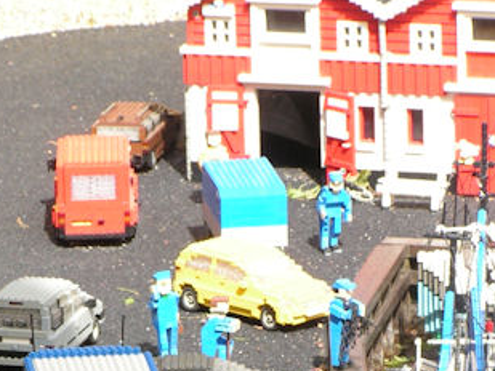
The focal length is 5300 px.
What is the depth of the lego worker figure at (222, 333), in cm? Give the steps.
Edges: (227, 303), (209, 357)
True span ≈ 6.2 cm
Span in the image = √((227 − 209)² + (357 − 303)²) = 57 px
Depth = focal length × true span ÷ span in the image = 5300 × 6.2 ÷ 57 = 576.5 cm
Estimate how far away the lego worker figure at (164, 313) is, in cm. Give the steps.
Edges: (162, 270), (168, 355)
True span ≈ 9.5 cm
Span in the image = √((168 − 162)² + (355 − 270)²) = 85 px
Depth = focal length × true span ÷ span in the image = 5300 × 9.5 ÷ 85 = 592.4 cm
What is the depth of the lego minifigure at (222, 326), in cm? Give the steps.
Edges: (226, 302), (209, 357)
True span ≈ 6.3 cm
Span in the image = √((226 − 209)² + (357 − 302)²) = 58 px
Depth = focal length × true span ÷ span in the image = 5300 × 6.3 ÷ 58 = 575.7 cm
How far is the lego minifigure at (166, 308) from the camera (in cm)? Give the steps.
Edges: (162, 270), (167, 355)
True span ≈ 9.5 cm
Span in the image = √((167 − 162)² + (355 − 270)²) = 85 px
Depth = focal length × true span ÷ span in the image = 5300 × 9.5 ÷ 85 = 592.4 cm
